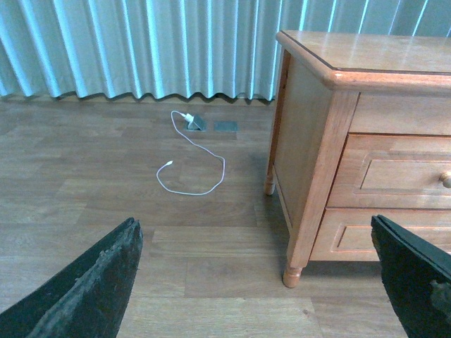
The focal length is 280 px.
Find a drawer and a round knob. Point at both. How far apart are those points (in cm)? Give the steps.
Drawer: pixel (385, 172), depth: about 47.1 cm
Round knob: pixel (445, 177), depth: about 47.6 cm
Gap in the image plane: about 10.6 cm
Depth gap = 47.6 - 47.1 = 0.5 cm
Straight-line distance = sqrt(gap in the image plane^2 + depth gap^2) = sqrt(10.6^2 + 0.5^2) = 10.6 cm
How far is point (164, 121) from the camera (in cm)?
156.5
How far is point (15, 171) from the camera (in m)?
1.10
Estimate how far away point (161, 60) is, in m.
1.69
